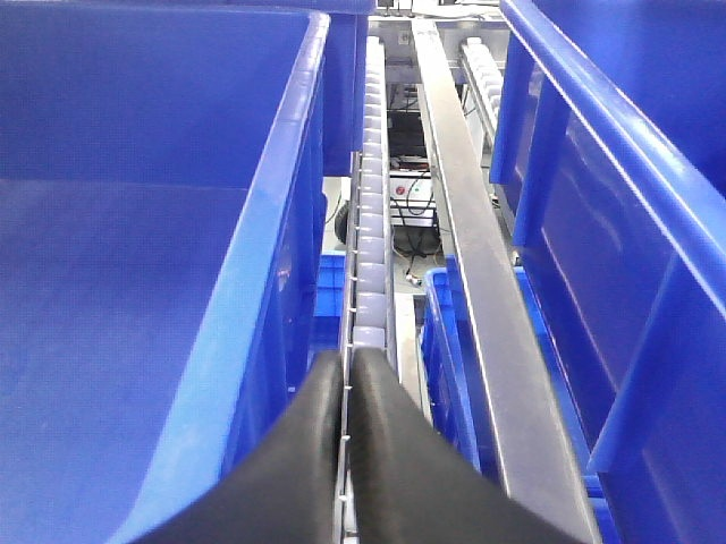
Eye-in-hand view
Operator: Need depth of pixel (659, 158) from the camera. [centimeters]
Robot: 21.8 centimeters
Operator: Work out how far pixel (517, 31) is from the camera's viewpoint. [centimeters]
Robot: 39.2 centimeters
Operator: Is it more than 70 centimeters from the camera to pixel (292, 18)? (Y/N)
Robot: N
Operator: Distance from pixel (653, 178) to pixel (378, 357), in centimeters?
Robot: 15.7 centimeters
